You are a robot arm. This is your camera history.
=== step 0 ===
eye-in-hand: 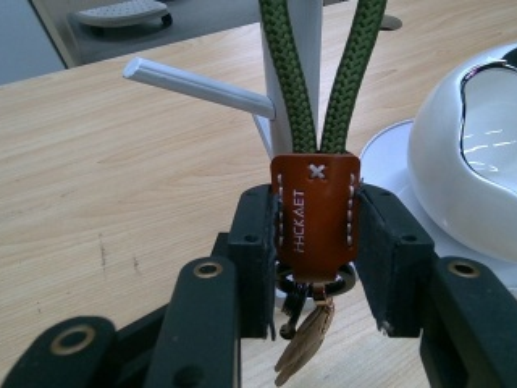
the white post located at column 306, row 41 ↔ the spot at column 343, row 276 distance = 7.0 centimetres
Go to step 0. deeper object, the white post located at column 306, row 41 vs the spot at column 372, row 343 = The spot at column 372, row 343
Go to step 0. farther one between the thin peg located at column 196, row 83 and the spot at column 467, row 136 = The spot at column 467, row 136
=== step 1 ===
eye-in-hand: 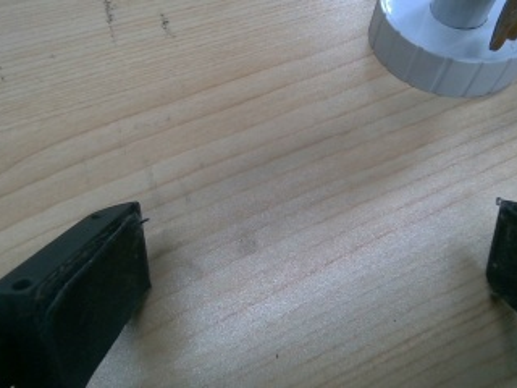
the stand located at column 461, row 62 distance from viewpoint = 10.6 centimetres
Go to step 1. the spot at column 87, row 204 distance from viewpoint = 10.7 centimetres
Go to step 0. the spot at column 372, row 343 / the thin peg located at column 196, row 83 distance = 17.4 centimetres
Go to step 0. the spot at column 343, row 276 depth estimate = 10.2 centimetres
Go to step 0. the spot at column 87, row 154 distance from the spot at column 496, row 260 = 33.3 centimetres
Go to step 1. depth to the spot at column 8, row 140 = 11.9 centimetres
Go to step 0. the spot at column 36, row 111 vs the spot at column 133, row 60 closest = The spot at column 133, row 60
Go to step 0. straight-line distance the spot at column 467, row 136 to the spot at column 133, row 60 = 22.7 centimetres
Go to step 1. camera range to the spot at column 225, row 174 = 10.9 centimetres
